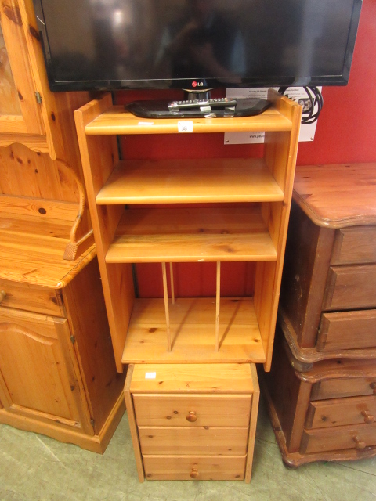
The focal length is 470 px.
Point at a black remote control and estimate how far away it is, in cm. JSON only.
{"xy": [202, 103], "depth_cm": 127.9}
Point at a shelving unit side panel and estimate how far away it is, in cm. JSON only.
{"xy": [105, 223], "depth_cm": 137.5}
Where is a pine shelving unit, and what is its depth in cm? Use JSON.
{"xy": [190, 232], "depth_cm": 147.6}
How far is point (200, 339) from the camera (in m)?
1.63
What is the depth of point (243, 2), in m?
1.21
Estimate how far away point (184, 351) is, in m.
1.58
